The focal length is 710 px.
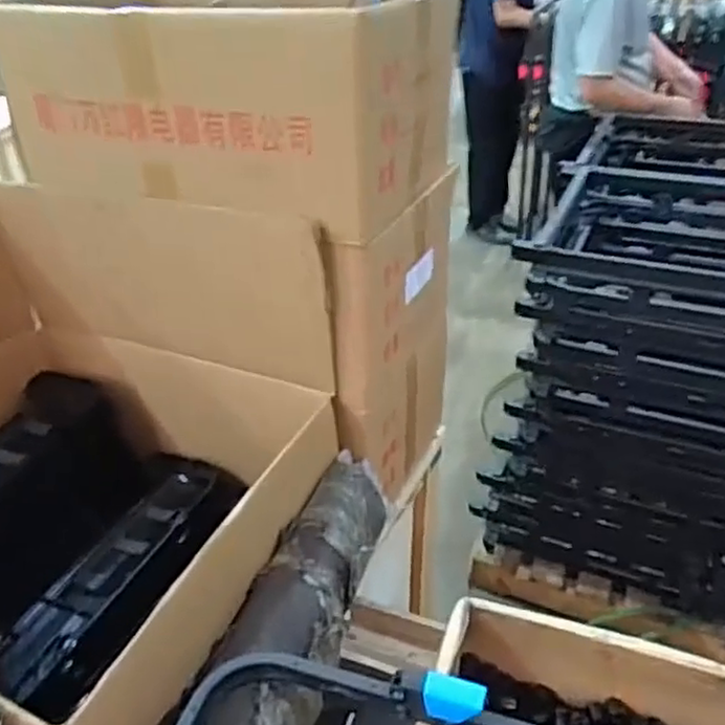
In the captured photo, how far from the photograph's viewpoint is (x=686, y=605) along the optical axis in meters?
1.644

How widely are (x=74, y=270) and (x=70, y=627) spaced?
0.528 meters

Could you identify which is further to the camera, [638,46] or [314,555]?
[638,46]

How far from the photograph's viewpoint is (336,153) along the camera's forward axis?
816 mm

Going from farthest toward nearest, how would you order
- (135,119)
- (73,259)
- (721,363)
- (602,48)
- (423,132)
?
(602,48), (721,363), (73,259), (423,132), (135,119)

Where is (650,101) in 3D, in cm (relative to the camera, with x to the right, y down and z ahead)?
(96.2, -87.5, 243.9)

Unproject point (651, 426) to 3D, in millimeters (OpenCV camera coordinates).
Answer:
(599, 135, 1494)

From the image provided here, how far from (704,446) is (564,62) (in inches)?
60.69

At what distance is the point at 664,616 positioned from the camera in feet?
5.676

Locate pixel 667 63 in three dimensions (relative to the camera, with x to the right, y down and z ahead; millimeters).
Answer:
(1045, -1025, 2501)

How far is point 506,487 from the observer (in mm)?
1830

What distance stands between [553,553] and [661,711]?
3.643 feet

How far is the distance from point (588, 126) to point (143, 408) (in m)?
1.803

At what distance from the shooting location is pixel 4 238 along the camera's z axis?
1.096m

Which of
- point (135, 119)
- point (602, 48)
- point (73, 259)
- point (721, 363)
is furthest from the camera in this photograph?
point (602, 48)

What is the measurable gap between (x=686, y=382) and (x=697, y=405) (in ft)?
0.185

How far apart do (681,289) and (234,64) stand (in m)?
0.921

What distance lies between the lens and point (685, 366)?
139.0 centimetres

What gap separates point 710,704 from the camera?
824 millimetres

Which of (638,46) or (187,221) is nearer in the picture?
(187,221)

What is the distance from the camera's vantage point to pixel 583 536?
1.920 m

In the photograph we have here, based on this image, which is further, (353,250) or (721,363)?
(721,363)

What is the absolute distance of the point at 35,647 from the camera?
2.934ft
